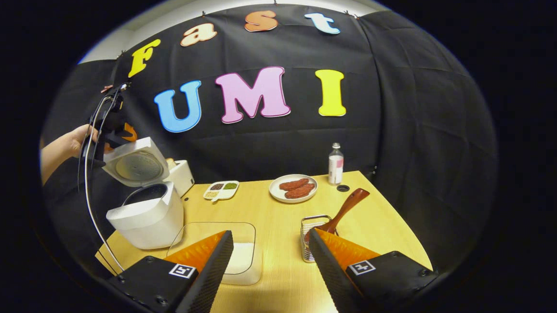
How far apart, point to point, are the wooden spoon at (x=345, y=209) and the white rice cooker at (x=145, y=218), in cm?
47.0
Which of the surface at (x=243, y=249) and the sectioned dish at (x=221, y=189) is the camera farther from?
sectioned dish at (x=221, y=189)
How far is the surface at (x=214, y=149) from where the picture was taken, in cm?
78.1
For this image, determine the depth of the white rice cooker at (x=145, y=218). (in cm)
25.0
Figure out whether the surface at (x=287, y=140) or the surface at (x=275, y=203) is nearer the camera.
surface at (x=275, y=203)
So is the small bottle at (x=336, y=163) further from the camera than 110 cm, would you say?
no
